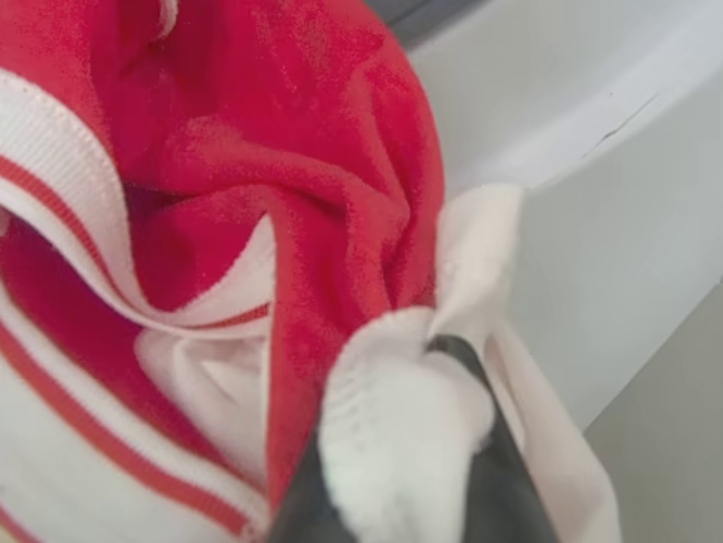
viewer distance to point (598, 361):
41.4 centimeters
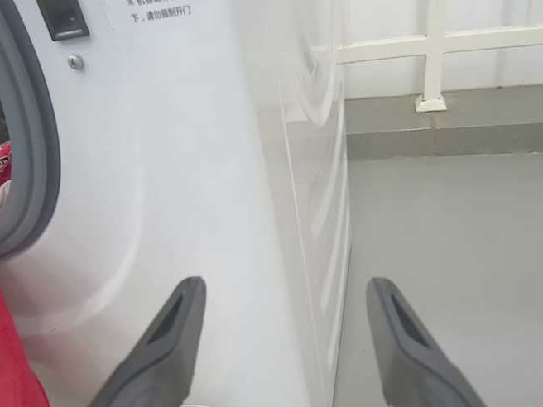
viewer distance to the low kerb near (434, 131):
98.3 centimeters
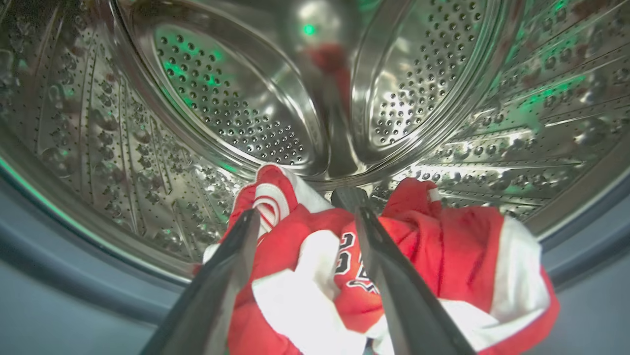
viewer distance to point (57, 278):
10.8 centimeters
